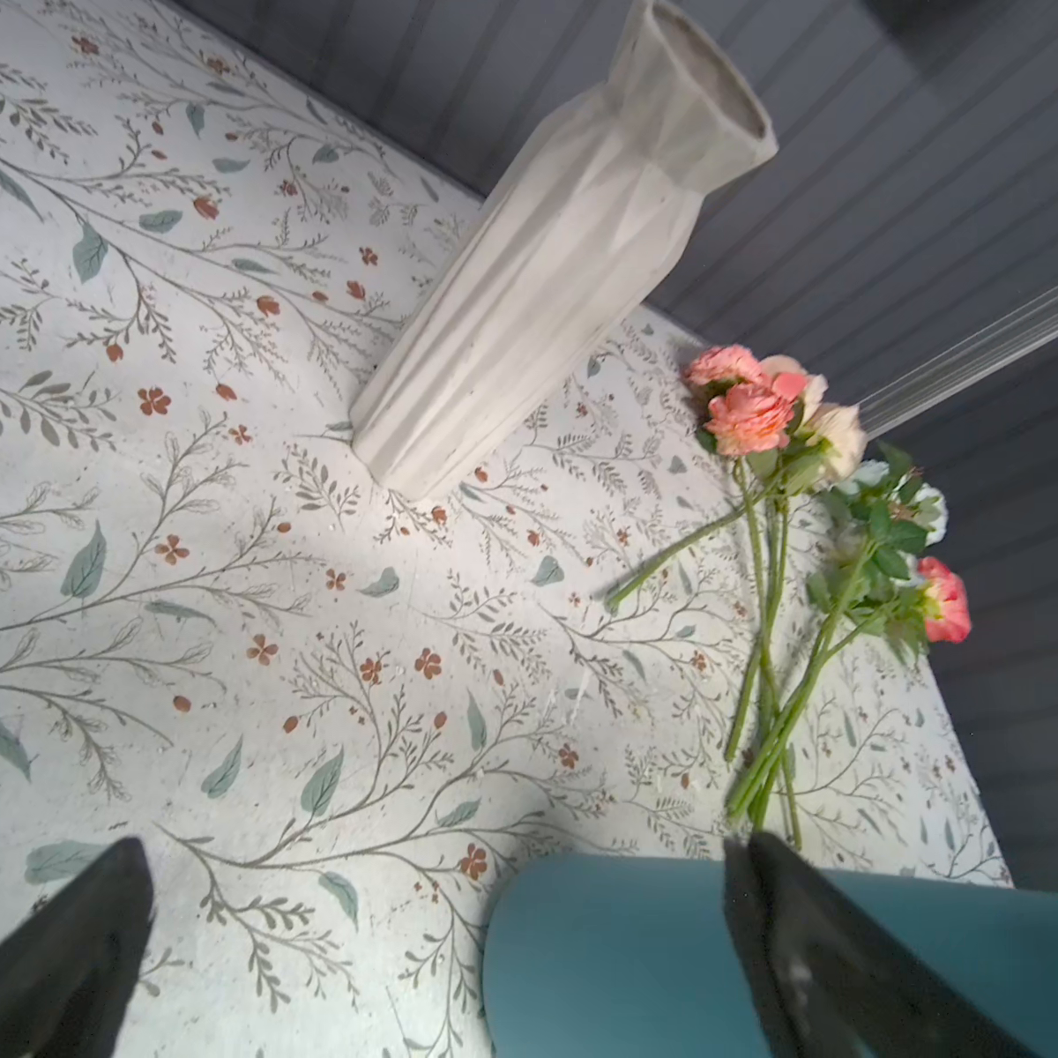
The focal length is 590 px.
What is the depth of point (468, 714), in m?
0.34
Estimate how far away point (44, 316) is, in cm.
30.0
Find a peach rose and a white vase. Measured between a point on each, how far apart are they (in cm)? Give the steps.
Peach rose: at (750, 413), depth ≈ 56.1 cm
White vase: at (592, 211), depth ≈ 22.4 cm
Offset in the image plane ≈ 23.5 cm
Depth offset = 56.1 - 22.4 = 33.7 cm
Total distance = √(offset in the image plane² + depth offset²) = √(23.5² + 33.7²) = 41.1 cm
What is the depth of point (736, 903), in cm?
9.2
